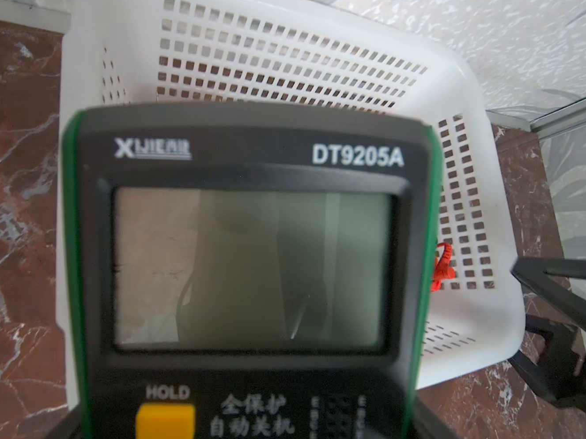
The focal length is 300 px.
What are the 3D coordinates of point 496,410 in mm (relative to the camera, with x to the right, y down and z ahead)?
(253, 229, 414)

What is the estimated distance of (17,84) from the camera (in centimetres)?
21.0

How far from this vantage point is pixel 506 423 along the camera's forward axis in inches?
16.49

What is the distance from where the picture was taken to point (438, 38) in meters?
0.393

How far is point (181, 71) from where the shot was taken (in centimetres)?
23.6

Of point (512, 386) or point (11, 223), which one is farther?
point (512, 386)

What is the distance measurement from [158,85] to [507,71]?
1.621ft

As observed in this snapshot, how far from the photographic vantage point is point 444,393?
37.5cm

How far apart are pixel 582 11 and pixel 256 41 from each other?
399 millimetres

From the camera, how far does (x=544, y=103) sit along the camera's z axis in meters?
0.601

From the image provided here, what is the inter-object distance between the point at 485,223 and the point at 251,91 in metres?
0.248

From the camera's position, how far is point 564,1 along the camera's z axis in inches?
14.97

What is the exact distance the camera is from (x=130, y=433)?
0.055m

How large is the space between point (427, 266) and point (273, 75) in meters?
0.244

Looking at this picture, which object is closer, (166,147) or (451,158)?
(166,147)

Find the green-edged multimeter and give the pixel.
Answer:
[249, 264]

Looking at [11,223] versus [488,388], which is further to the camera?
[488,388]

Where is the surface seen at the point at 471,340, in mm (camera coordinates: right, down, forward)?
(145, 95, 271)

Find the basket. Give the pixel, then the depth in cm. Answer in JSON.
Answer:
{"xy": [285, 58], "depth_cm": 25.8}
